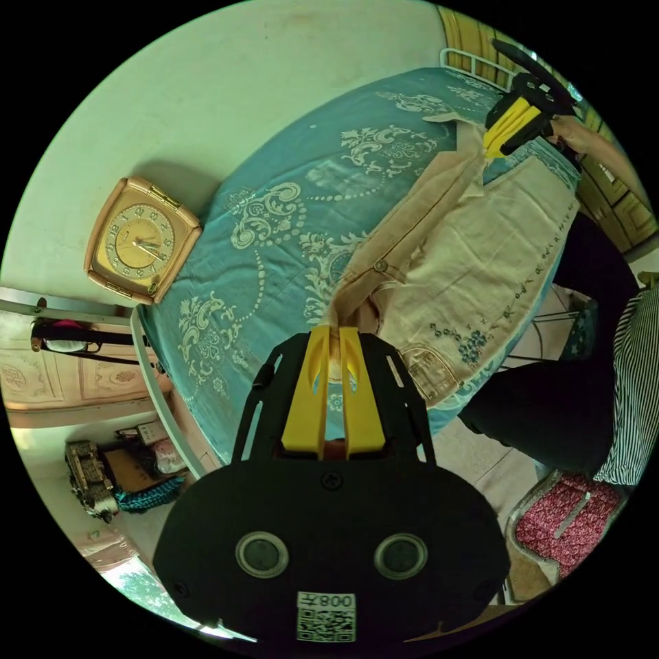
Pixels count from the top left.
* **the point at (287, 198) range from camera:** 46 cm
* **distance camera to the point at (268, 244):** 47 cm
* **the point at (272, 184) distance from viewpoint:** 48 cm
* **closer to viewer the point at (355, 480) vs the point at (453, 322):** the point at (355, 480)
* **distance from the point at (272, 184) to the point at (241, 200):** 12 cm
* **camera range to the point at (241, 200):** 50 cm
